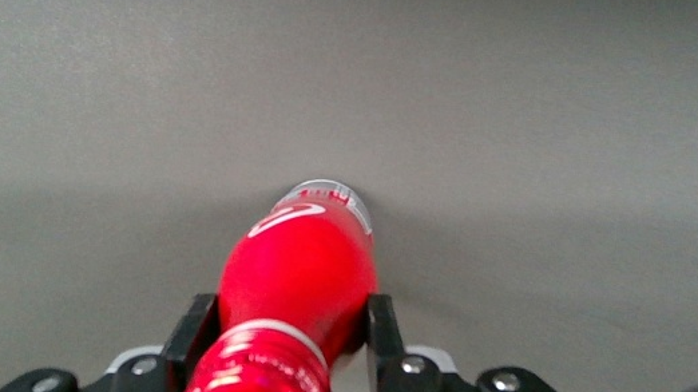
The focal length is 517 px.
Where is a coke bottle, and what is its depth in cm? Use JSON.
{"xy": [292, 311], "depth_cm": 12.8}
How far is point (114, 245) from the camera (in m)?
0.28
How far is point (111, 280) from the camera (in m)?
0.28
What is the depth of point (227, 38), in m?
0.27
